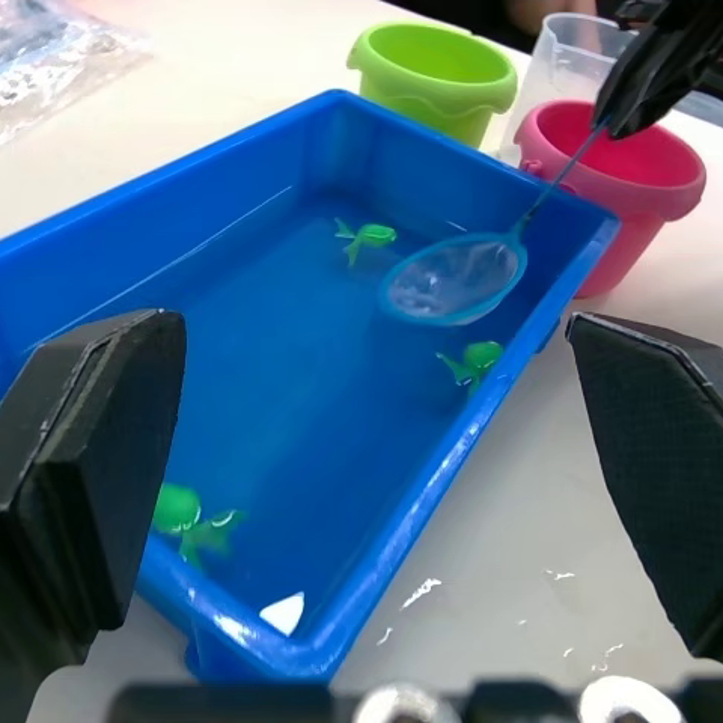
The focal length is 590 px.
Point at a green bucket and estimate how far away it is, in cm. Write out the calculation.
Position in the image: (434, 91)
Edges: (358, 39), (508, 108)
Size in pixels = √((508 - 358)² + (108 - 39)²) = 165 px
Actual size ≈ 11.2 cm
Depth = focal length · actual size / size in pixels = 590 · 11.2 / 165 = 40.0 cm
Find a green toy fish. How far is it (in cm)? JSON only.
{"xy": [371, 234], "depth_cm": 37.8}
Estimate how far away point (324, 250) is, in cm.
36.7
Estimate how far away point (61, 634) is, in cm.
6.4
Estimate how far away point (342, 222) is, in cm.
38.6
